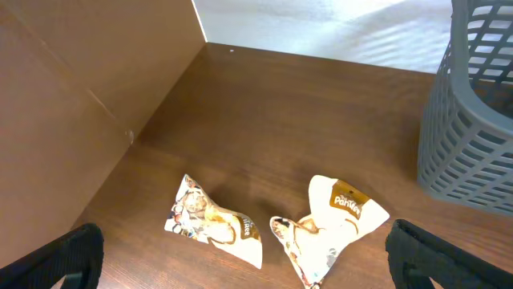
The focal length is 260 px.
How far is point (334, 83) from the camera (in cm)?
69.2
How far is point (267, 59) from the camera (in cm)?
78.3
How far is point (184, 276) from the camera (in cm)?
49.0
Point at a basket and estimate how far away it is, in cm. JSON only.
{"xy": [466, 147], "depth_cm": 32.7}
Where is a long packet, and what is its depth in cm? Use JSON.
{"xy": [220, 227], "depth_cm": 48.4}
